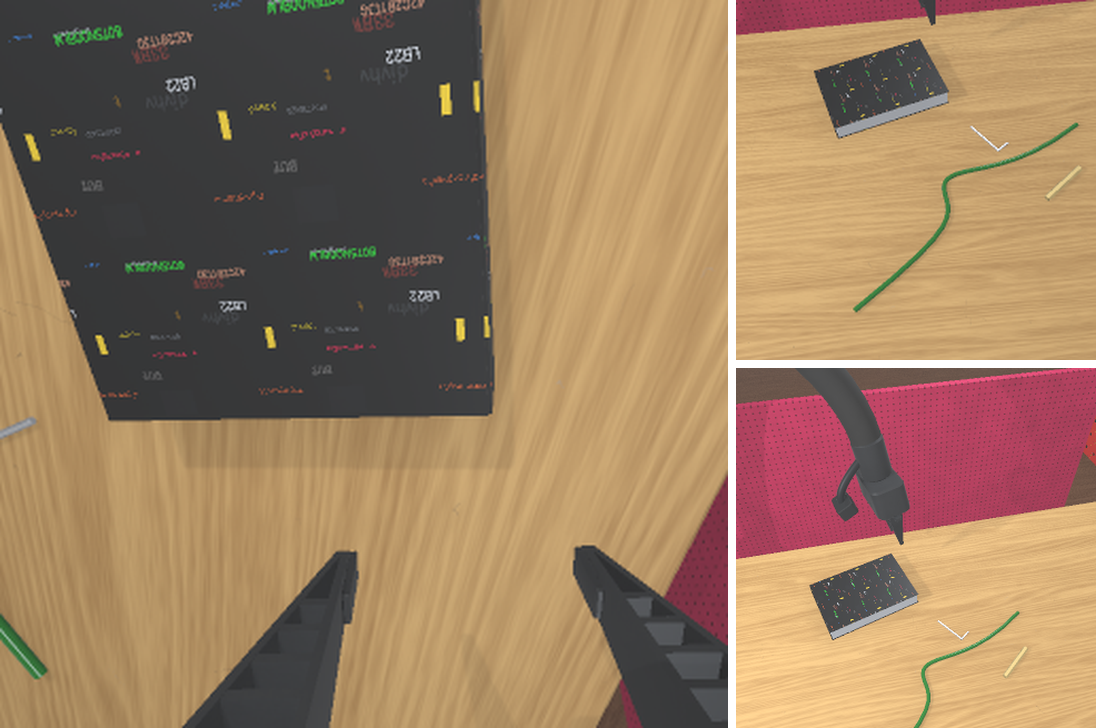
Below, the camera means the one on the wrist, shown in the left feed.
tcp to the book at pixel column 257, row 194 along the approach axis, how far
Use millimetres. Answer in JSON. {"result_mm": 42}
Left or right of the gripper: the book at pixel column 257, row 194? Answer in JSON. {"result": "left"}
